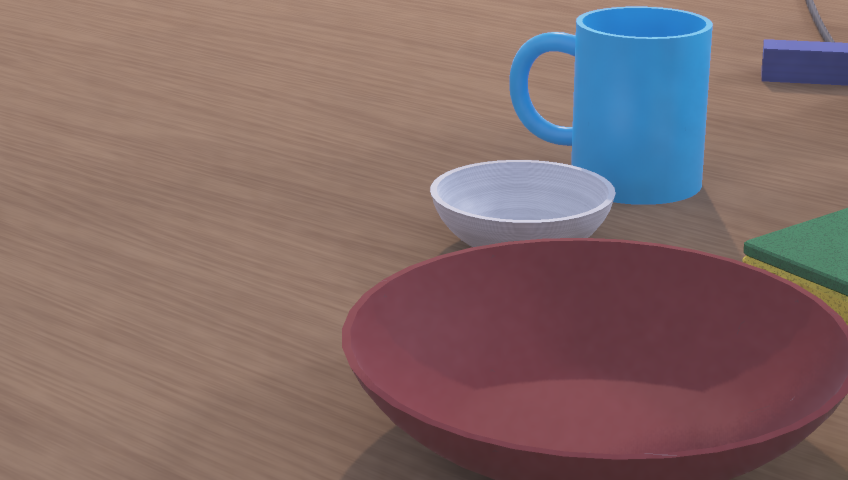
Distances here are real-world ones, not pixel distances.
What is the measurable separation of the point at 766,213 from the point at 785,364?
0.21m

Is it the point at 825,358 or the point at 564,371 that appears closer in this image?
the point at 825,358

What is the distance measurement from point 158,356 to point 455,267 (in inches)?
4.83

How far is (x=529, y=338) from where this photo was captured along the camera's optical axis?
603 mm

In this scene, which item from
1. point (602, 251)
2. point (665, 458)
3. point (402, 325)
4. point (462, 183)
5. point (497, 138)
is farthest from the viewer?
point (497, 138)

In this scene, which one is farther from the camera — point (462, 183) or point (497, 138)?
point (497, 138)

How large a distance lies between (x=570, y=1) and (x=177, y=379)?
669 mm

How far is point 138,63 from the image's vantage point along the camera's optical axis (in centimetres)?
102.2

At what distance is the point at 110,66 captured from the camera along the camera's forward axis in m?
1.01

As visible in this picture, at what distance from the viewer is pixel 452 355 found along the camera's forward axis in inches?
23.02

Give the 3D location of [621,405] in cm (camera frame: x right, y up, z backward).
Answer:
(7.2, -6.0, -56.4)

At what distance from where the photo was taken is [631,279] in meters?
0.61

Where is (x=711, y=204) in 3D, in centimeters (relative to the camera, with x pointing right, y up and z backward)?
(14.3, 1.8, -77.1)

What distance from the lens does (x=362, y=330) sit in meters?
0.55

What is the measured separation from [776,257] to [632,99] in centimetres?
14.2

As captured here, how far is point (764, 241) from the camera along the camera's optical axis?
654mm

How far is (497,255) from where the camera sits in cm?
61.3
